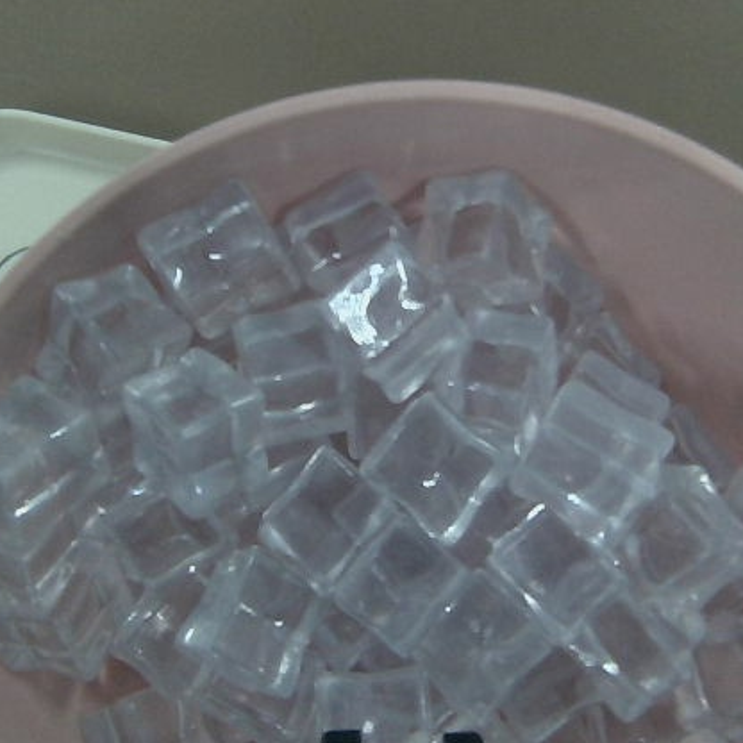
Q: need width of the ice located at (213, 252)
A: Something like 24 millimetres.
